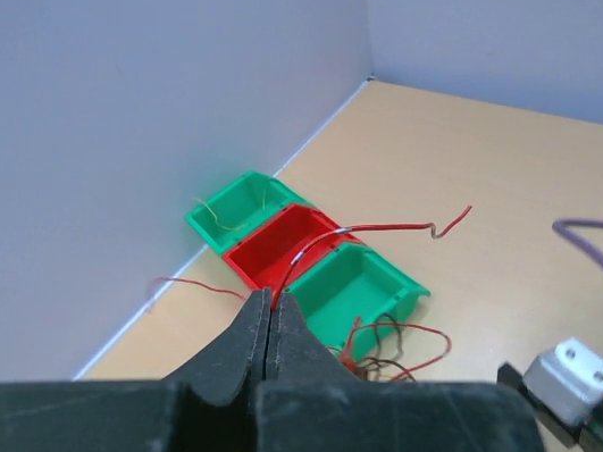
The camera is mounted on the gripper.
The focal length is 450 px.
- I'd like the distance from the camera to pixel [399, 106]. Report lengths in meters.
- 0.921 meters
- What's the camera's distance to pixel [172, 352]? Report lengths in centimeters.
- 65.4 centimeters
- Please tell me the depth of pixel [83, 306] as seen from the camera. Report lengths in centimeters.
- 63.1 centimeters
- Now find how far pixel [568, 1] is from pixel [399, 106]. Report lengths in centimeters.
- 32.1 centimeters
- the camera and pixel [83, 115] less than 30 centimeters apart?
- No
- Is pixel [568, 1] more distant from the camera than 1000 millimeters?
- No
